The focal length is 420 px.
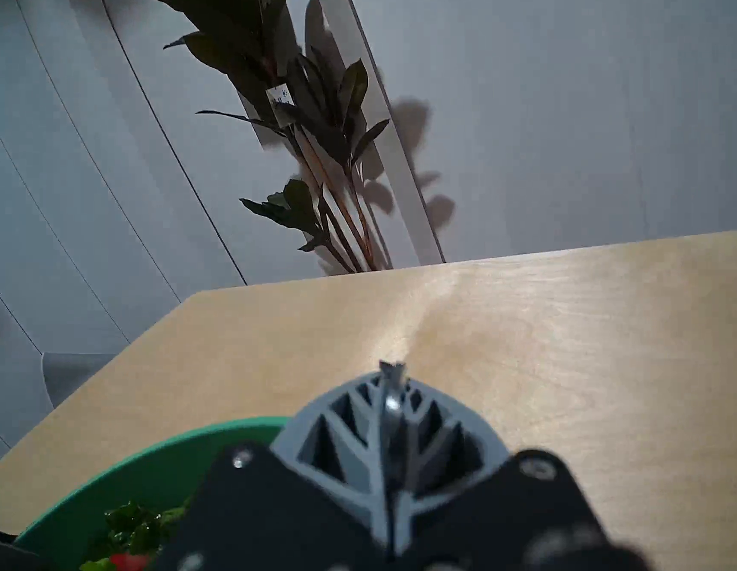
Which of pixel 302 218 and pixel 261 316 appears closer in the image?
pixel 261 316

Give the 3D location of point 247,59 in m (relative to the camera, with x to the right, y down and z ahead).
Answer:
(-0.383, -0.700, 1.235)

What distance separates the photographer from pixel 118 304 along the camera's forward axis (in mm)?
2278

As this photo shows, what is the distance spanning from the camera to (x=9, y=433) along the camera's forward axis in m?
1.762

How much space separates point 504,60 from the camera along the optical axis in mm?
1239

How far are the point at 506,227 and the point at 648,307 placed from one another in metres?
1.375

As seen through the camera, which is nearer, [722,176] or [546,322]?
[546,322]

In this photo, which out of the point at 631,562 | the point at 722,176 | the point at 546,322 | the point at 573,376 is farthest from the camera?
the point at 722,176

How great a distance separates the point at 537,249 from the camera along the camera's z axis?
1.558m

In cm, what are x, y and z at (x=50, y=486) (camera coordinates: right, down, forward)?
(-29.6, 18.9, 34.9)

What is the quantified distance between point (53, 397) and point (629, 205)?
2667 mm

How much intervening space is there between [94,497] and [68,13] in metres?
2.453

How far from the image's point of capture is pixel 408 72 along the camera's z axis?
4.602ft

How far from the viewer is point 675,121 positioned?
38.40 inches

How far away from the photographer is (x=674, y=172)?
1048 millimetres

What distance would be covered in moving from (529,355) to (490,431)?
19.5 cm

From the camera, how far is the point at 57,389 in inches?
76.77

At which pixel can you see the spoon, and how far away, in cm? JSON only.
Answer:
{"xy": [393, 392], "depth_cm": 9.7}
